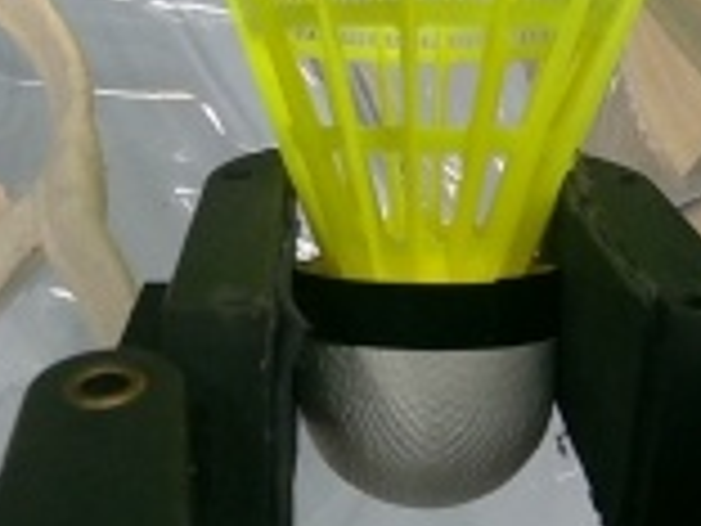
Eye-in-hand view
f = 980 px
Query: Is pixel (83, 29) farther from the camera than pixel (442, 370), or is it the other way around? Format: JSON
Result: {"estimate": "pixel (83, 29)"}
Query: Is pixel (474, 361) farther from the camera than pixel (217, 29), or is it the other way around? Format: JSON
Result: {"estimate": "pixel (217, 29)"}
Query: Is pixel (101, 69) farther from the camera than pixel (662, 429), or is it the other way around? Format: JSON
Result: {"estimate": "pixel (101, 69)"}
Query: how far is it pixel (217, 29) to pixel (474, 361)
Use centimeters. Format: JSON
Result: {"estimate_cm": 29}
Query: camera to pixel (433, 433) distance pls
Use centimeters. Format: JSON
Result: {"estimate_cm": 8}
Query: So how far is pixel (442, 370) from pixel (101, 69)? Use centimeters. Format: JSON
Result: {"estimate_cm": 28}
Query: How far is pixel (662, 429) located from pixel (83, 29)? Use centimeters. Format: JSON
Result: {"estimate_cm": 30}
